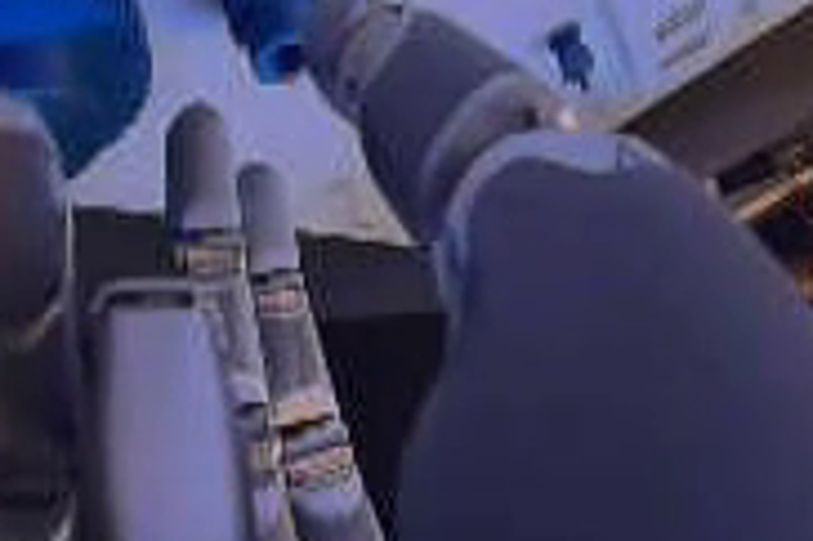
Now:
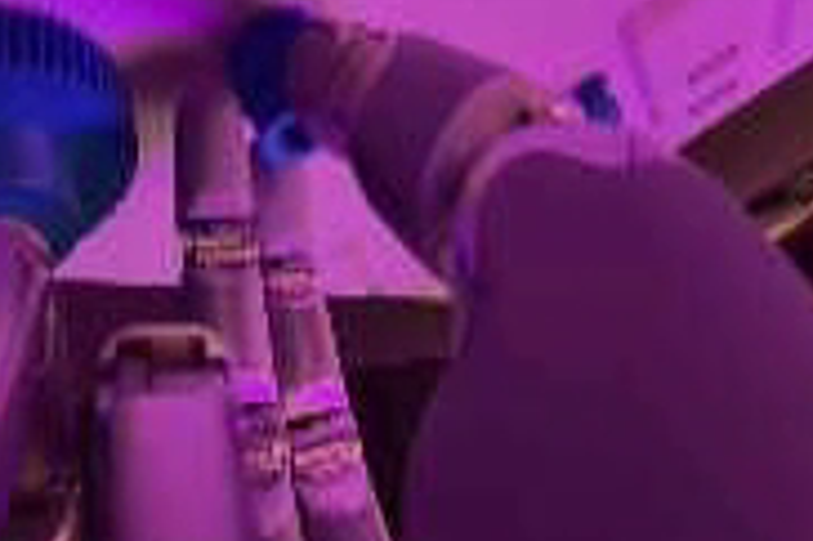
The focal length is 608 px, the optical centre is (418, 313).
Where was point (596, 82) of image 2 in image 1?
[569, 32]
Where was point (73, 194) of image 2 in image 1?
[89, 96]
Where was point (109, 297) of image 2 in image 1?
[116, 223]
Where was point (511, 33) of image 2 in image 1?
out of view
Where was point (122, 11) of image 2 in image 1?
out of view
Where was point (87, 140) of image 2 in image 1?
[107, 56]
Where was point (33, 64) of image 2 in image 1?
out of view
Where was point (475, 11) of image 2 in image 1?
out of view
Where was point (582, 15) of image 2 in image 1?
out of view
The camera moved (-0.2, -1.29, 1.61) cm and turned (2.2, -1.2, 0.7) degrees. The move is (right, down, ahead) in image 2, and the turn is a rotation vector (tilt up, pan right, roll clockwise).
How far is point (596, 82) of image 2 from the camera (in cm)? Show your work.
In image 1: (569, 32)
Lens distortion: too large to triangulate
Estimated depth ≈ 20.2 cm
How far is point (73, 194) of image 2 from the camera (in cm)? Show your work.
In image 1: (89, 96)
Lens distortion: too large to triangulate
Estimated depth ≈ 10.9 cm
